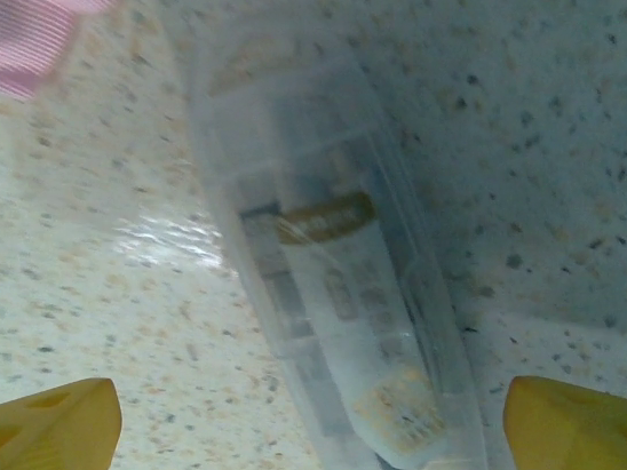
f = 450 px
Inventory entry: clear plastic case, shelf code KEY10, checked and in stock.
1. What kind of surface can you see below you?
It is a pale, speckled surface that looks like terrazzo.
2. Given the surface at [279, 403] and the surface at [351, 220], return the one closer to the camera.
The surface at [351, 220]
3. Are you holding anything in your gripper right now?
No, my gripper is open and isn't holding anything.
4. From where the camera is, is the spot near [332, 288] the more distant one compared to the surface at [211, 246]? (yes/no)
No
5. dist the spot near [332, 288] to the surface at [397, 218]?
0.8 inches
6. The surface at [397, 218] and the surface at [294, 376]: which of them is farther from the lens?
The surface at [294, 376]
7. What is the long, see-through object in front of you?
It looks like a translucent plastic case with a white item inside.
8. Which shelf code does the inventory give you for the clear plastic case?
KEY10
